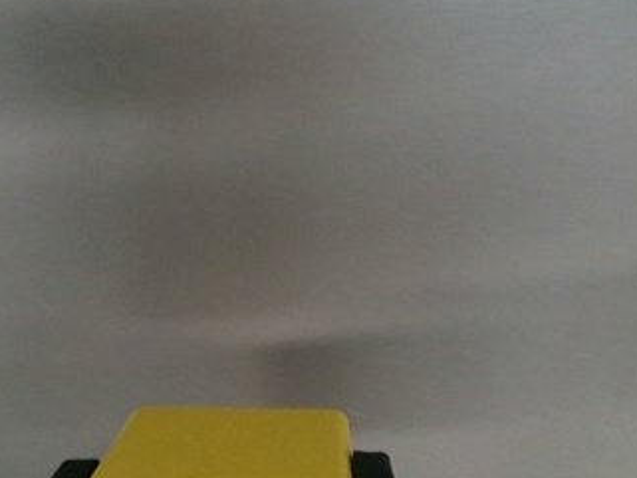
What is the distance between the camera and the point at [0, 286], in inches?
Somewhere near 7.9 in.

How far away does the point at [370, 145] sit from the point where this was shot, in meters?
I'd say 0.188 m.

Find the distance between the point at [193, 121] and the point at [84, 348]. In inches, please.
It's about 2.7 in.

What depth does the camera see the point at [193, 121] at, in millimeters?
186 mm or so.

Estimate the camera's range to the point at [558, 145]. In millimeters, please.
Around 189 mm.

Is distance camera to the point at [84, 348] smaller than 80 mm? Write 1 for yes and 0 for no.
0

